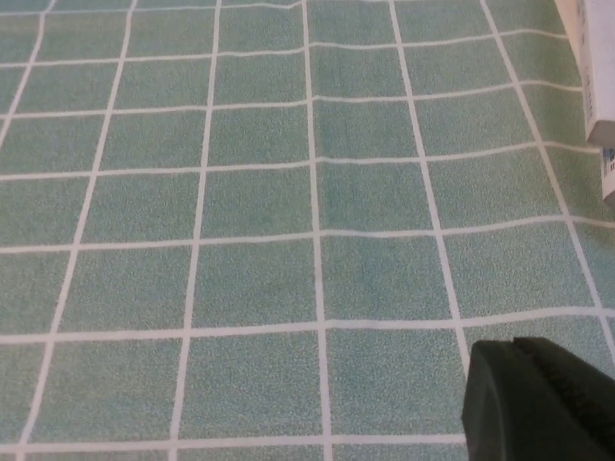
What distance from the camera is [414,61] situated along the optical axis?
29.7cm

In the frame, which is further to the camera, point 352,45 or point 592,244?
point 352,45

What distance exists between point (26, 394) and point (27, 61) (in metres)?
0.191

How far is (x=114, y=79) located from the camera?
297 millimetres

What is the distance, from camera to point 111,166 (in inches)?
10.25

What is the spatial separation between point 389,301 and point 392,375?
2.9 centimetres

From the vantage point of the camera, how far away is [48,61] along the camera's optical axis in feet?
1.007

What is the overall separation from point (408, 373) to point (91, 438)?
0.107m

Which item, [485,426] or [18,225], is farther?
[18,225]

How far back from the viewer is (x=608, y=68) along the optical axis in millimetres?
233

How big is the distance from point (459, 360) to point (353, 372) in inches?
1.44

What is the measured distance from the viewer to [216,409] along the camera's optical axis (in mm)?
192

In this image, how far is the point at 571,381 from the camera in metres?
0.094

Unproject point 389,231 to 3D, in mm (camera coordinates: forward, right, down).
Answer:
(234, 33, 0)

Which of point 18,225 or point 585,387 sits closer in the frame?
point 585,387

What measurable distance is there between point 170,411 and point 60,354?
0.156ft

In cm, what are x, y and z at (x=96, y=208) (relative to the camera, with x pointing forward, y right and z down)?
(24.6, -9.0, -0.9)

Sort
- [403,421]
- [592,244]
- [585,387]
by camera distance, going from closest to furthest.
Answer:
[585,387]
[403,421]
[592,244]

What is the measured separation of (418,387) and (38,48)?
10.46 inches

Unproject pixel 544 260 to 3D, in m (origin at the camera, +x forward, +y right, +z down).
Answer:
(0.224, 0.090, 0.012)

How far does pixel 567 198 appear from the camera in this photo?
24.1cm

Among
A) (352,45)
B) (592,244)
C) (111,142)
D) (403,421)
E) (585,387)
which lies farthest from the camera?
(352,45)

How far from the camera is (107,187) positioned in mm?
252
